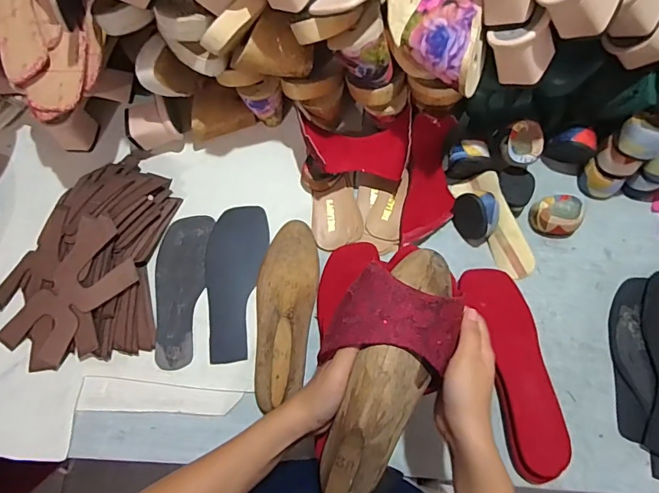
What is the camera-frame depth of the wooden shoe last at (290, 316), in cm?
53.7
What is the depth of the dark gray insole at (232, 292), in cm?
58.5
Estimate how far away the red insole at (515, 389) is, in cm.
53.2
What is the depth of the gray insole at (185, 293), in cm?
58.6
